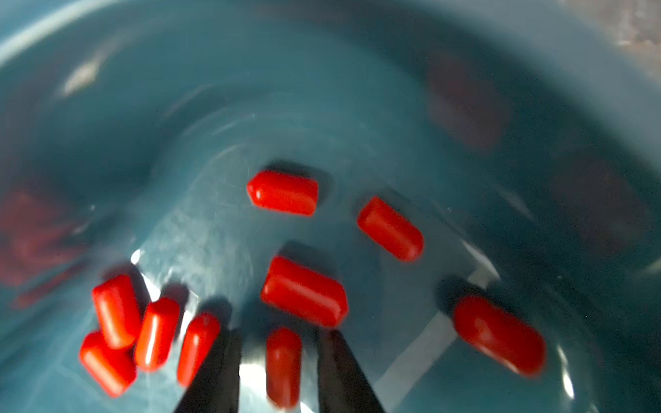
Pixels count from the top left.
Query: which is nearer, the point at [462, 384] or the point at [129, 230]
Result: point at [129, 230]
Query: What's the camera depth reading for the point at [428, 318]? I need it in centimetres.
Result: 10.5
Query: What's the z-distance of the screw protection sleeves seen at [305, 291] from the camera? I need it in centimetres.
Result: 9.4
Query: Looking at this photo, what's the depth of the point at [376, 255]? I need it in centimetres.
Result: 9.9
